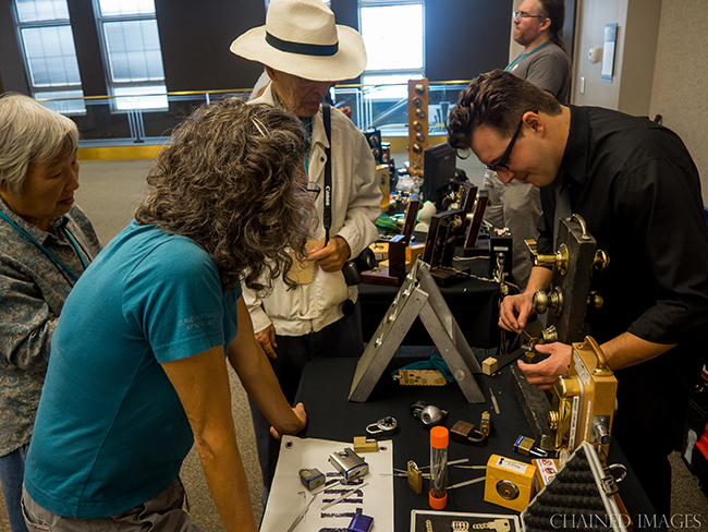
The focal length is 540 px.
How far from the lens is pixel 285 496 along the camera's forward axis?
116cm

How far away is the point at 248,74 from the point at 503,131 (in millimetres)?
9880

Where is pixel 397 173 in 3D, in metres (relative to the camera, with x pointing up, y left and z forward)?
(0.87, -0.40, 5.04)

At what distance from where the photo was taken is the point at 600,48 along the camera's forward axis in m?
4.99

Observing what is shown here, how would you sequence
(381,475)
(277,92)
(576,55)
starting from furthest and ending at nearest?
(576,55), (277,92), (381,475)

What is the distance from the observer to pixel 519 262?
3.10 meters

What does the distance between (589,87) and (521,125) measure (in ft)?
14.9

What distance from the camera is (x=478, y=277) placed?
248 centimetres

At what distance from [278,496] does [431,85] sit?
6515mm

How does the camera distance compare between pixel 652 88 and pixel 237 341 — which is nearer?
pixel 237 341

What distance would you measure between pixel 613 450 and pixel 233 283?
3.23 feet

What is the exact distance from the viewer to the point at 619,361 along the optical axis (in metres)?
1.31

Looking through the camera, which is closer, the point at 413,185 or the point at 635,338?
the point at 635,338

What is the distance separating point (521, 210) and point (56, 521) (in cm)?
294

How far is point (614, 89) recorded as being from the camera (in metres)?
4.25

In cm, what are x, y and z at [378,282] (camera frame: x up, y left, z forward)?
(-8, -11, 245)

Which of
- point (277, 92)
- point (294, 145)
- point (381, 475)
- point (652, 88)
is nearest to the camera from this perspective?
point (294, 145)

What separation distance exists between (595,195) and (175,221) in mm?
1052

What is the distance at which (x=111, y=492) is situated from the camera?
99 centimetres

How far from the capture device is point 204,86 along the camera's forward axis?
1058cm

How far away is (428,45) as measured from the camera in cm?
1010

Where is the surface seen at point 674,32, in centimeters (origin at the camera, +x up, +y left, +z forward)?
(154, -212, 354)

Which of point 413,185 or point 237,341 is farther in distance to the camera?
point 413,185
